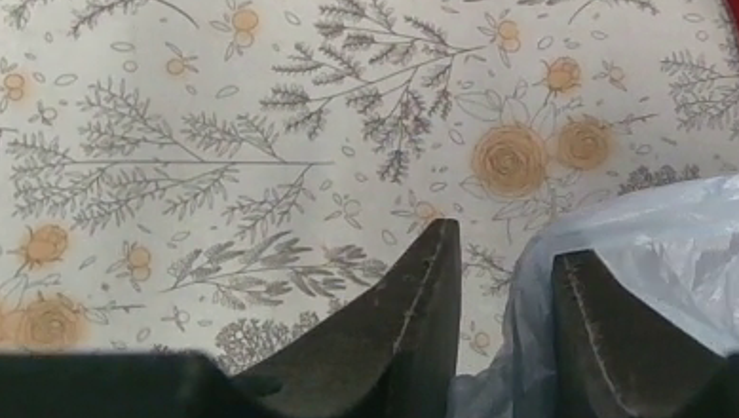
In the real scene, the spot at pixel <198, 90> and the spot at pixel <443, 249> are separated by 32.9cm, point to point.
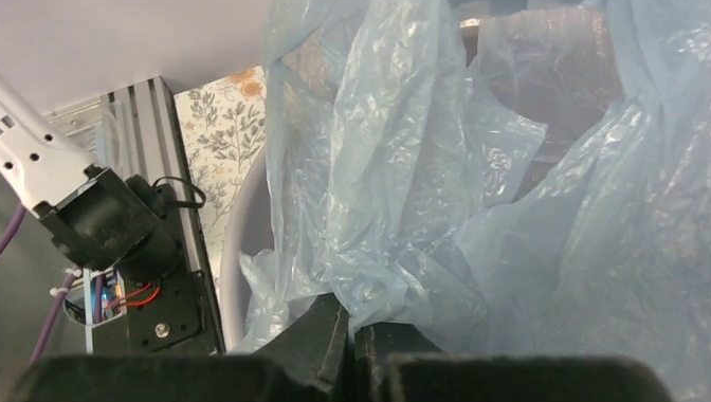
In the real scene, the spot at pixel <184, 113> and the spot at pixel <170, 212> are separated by 16.6cm, point to point.
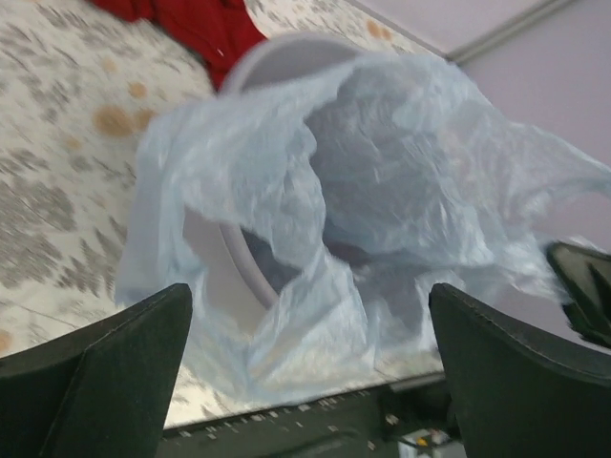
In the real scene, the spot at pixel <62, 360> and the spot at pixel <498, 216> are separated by 31.5cm, point to point.
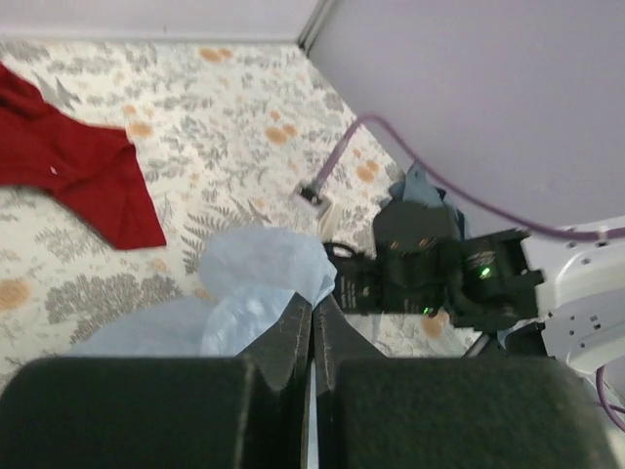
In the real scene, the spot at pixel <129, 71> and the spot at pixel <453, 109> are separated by 58.2cm, point to point.
